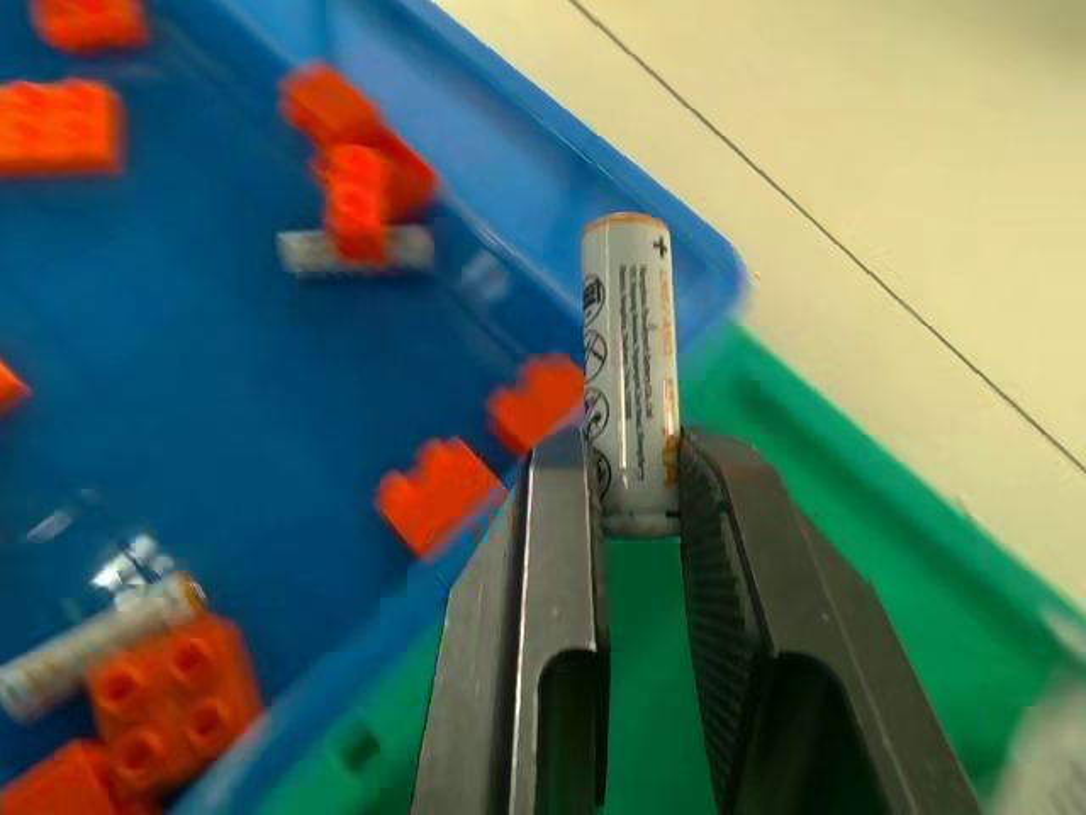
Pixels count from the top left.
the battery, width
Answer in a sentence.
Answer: My estimate is 0.5 in.
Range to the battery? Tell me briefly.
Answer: Looks like 3.9 in.
